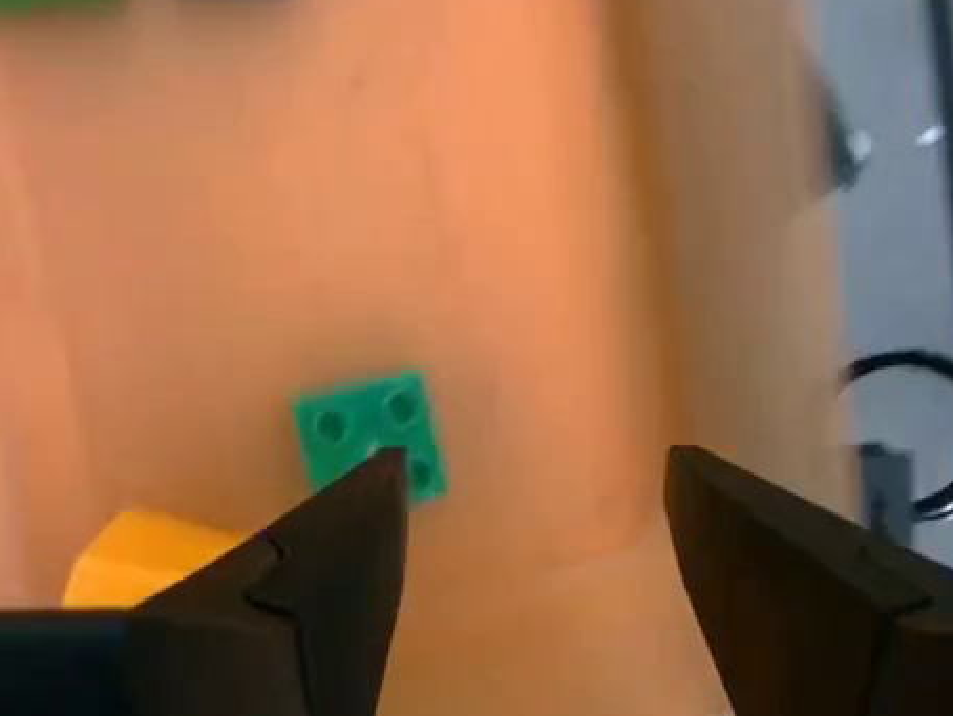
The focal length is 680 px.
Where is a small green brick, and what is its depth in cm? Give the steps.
Position in the image: (364, 416)
Opposite edges: (307, 459), (435, 432)
Span in the image = sqrt((435 - 307)**2 + (459 - 432)**2) = 131 px
Actual span ~ 2.9 cm
Depth = focal length * actual span / span in the image = 680 * 2.9 / 131 = 15.1 cm
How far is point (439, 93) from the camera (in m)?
0.175
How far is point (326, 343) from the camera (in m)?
0.171
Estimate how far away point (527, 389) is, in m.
0.184
